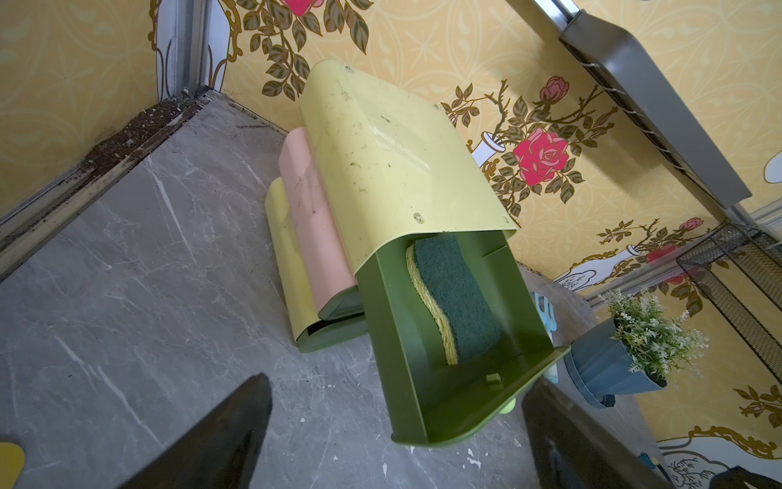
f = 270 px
**Question:** With a tolerance of 0.023 meters, is the gripper pointed at the dark green plastic drawer near (392, 338)? Yes or no?
**Answer:** no

**Question:** Is it a move to the right to line the TCP up with the green-topped yellow sponge near (458, 297)? Yes or no?
**Answer:** yes

**Question:** How far should I advance the hand so its fingertips are level with the dark green plastic drawer near (392, 338)?
**Answer:** 0.071 meters

